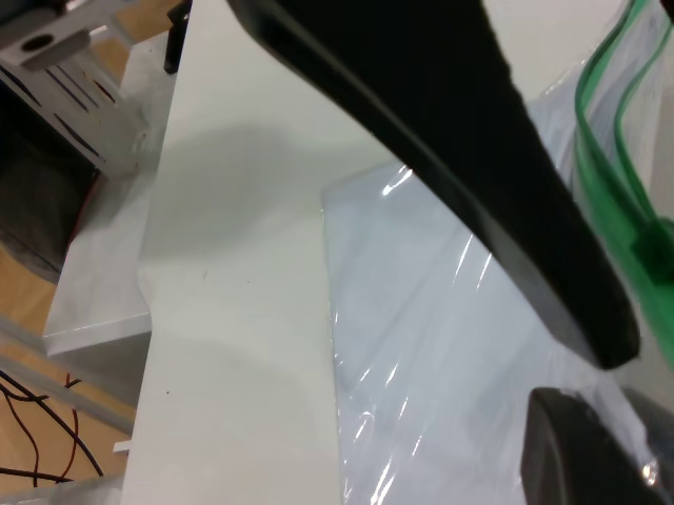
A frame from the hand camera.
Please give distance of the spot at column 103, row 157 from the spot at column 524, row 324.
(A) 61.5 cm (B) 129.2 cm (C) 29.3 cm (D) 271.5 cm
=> B
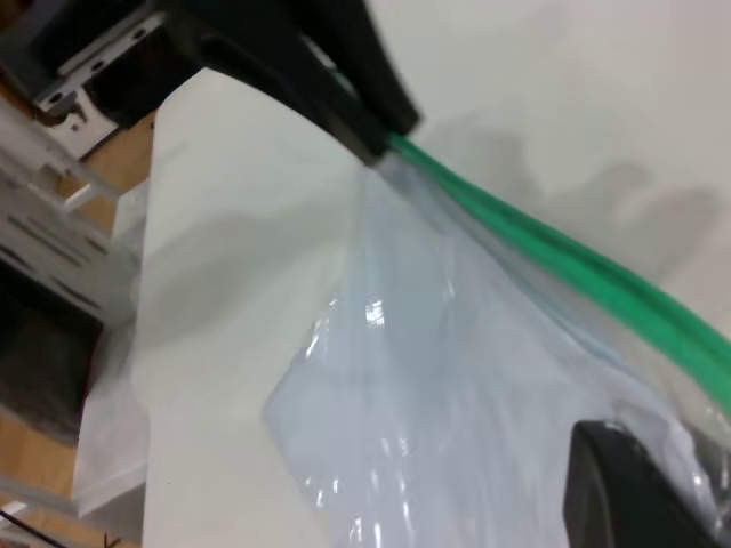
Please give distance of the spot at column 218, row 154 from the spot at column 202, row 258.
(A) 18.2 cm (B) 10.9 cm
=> B
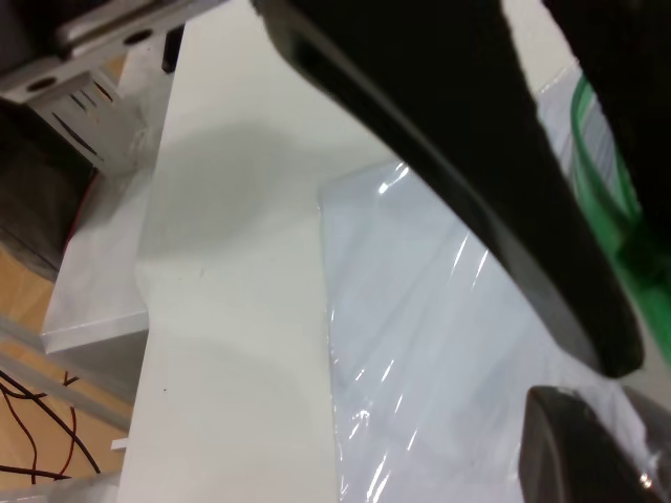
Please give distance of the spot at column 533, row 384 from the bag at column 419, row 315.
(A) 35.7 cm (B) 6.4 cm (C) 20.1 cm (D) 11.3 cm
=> B
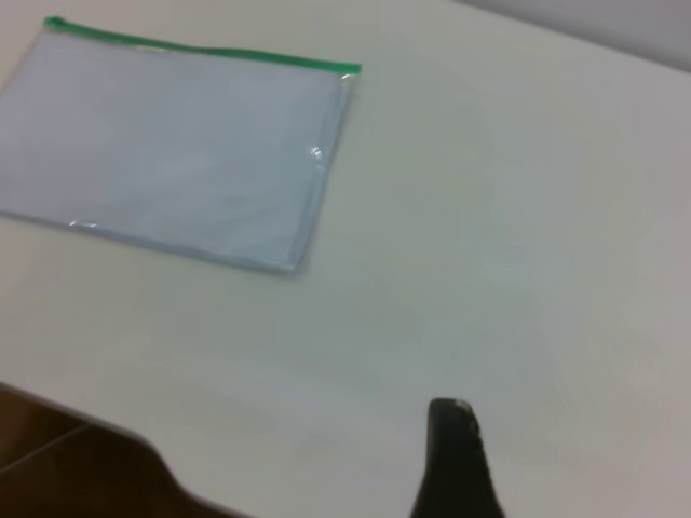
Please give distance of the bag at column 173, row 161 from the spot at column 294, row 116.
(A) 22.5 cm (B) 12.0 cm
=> B
